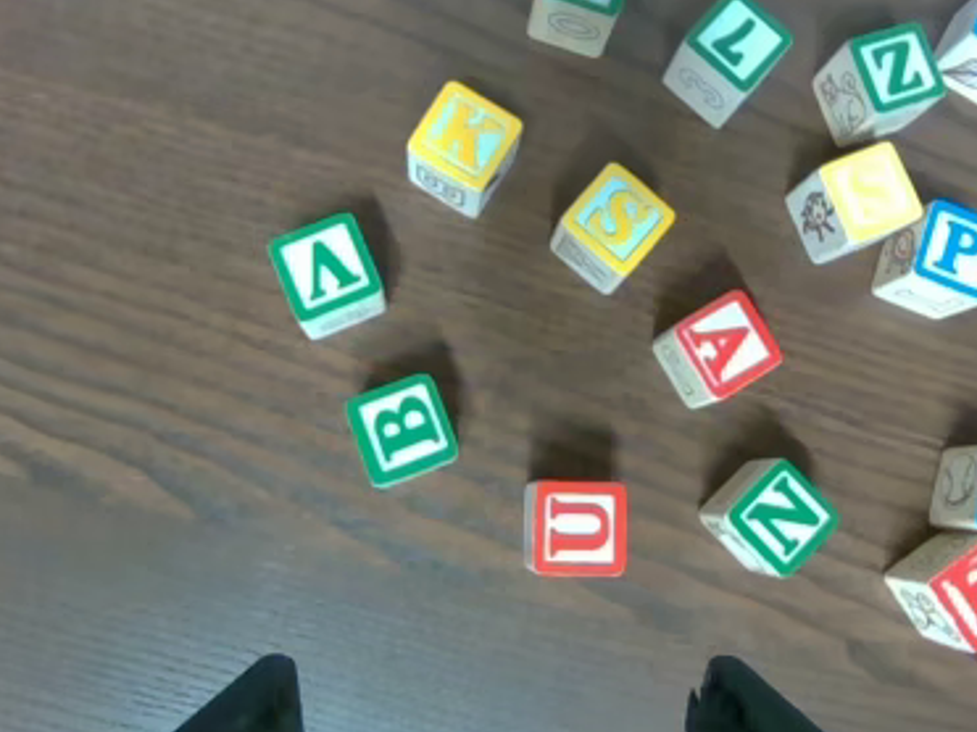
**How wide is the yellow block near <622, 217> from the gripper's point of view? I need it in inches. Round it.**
1 in.

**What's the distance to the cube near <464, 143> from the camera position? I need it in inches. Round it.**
11 in.

